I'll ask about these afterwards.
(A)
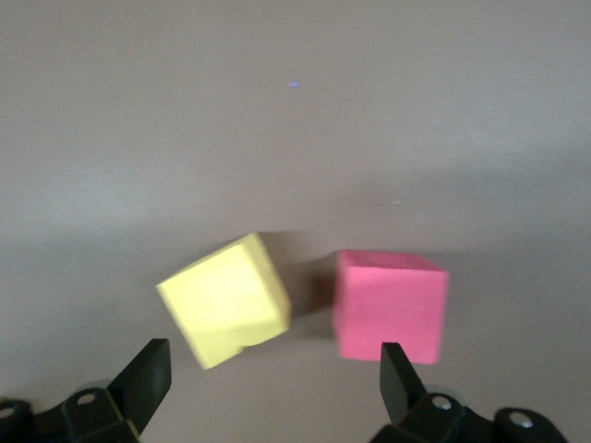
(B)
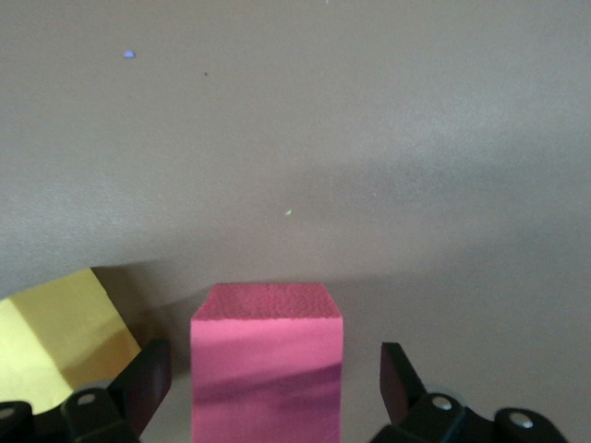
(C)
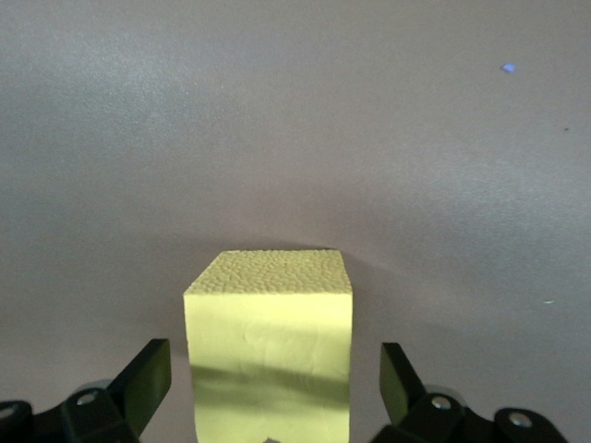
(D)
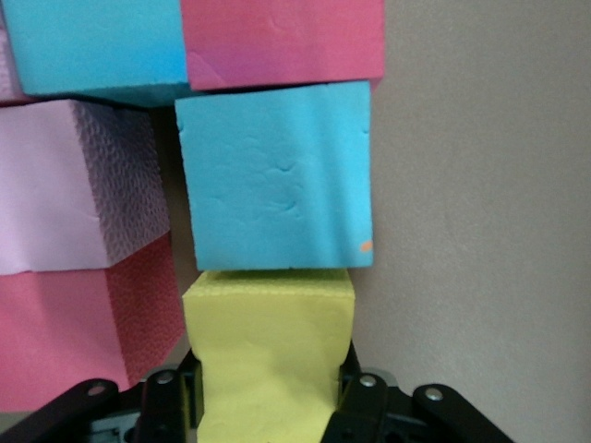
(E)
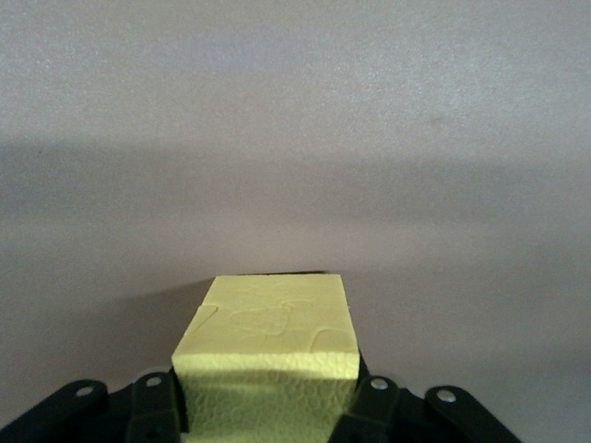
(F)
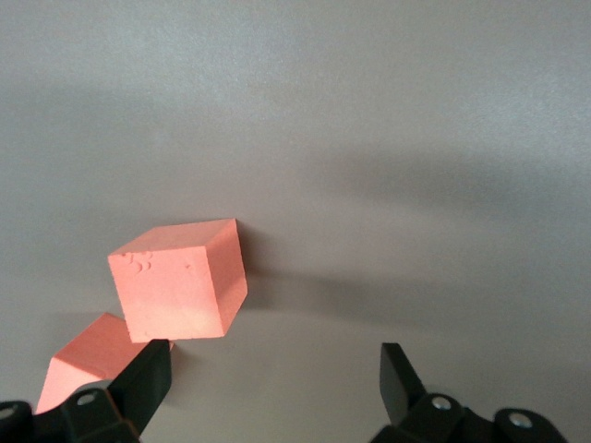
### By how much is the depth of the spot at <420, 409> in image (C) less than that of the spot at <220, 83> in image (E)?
4.3 cm.

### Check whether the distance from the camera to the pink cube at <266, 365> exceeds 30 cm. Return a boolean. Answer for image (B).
False

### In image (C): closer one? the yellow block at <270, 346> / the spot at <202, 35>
The yellow block at <270, 346>.

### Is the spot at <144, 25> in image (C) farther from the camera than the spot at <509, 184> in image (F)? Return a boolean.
False

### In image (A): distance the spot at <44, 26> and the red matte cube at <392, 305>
31.9 cm.

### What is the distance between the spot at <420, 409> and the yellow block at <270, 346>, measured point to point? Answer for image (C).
5.2 cm.

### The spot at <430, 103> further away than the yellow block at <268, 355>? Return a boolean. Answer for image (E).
True

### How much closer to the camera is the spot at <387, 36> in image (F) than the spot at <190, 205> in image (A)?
6.3 cm.

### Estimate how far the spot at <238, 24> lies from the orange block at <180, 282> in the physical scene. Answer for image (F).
16.0 cm.

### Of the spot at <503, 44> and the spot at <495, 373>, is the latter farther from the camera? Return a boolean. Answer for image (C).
True

